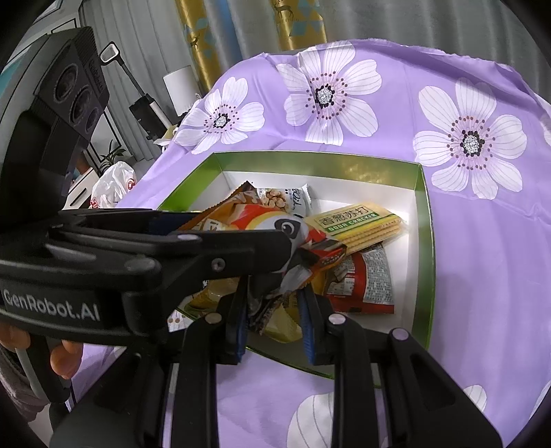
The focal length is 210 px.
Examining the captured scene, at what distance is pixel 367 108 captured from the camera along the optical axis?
1.069 feet

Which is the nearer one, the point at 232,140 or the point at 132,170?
the point at 232,140

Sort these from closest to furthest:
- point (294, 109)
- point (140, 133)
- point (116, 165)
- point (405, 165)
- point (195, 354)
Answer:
point (195, 354) → point (405, 165) → point (294, 109) → point (116, 165) → point (140, 133)

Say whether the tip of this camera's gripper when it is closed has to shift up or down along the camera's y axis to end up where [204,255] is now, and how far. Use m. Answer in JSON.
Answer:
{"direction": "up", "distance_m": 0.027}

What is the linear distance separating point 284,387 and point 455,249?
0.219m

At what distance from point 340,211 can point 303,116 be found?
287 mm

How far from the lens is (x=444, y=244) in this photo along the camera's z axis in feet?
0.590

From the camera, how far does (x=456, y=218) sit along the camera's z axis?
0.194 metres

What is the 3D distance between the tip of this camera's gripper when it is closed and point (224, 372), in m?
0.107

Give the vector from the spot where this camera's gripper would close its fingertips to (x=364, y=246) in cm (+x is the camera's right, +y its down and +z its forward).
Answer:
(7.9, -1.7, 5.1)

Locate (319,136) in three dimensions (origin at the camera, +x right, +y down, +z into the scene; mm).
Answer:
(89, -187, 413)

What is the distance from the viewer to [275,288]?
0.328 ft

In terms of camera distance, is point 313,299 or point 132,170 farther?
point 132,170

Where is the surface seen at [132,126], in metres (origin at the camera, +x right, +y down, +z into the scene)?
(-1.388, -0.942, 1.514)

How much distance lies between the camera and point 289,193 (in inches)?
8.76

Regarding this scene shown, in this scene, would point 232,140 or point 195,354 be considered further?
point 232,140

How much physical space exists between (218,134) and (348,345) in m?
0.540

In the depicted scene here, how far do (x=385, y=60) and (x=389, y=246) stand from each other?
1.115ft

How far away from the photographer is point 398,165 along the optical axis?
185 millimetres

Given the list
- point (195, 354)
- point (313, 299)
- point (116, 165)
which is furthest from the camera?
point (116, 165)

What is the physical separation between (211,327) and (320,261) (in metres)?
0.068

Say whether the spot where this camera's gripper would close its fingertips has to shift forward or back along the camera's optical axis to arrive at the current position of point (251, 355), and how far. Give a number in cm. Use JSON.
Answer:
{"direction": "forward", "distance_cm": 2.9}

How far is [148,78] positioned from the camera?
1.025 meters

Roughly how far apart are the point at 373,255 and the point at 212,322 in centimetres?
16.0

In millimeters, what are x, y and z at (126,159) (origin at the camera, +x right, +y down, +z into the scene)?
(-1682, -741, 1844)

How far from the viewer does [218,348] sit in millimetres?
67

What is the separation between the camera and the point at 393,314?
152 mm
